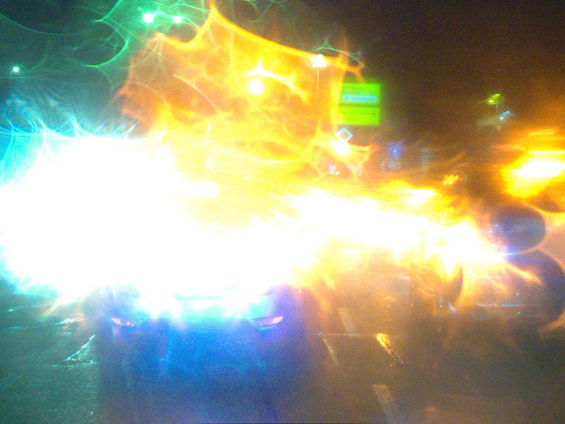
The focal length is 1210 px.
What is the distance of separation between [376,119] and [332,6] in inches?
217

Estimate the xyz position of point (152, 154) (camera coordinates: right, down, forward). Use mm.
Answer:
(-3155, -1369, 29317)

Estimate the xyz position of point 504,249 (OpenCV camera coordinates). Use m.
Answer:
(1.97, 0.33, 10.77)

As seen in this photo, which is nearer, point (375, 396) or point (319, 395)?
point (375, 396)

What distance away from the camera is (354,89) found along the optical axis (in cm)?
5540

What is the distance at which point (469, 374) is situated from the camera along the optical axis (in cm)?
1052

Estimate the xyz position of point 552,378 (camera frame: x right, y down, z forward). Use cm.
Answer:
(235, 144, 1053)

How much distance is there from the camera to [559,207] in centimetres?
1070

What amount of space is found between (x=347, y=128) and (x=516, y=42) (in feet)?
27.7

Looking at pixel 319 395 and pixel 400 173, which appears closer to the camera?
pixel 319 395

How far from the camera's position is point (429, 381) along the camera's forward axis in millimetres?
9526

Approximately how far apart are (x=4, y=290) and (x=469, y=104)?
40.0 m

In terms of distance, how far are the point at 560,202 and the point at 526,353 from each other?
136 cm

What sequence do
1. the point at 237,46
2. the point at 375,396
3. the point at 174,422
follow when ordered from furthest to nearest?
1. the point at 237,46
2. the point at 375,396
3. the point at 174,422

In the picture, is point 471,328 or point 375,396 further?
point 471,328

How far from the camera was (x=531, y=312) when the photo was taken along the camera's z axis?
10.7m

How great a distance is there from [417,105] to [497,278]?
45162 millimetres

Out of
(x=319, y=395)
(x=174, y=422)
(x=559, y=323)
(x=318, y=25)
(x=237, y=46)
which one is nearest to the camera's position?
(x=174, y=422)

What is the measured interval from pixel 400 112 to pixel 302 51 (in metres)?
5.30

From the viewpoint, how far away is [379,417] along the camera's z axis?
807 centimetres

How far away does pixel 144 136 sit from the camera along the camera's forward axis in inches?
1153

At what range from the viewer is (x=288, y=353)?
9635mm

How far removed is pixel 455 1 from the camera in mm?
54699
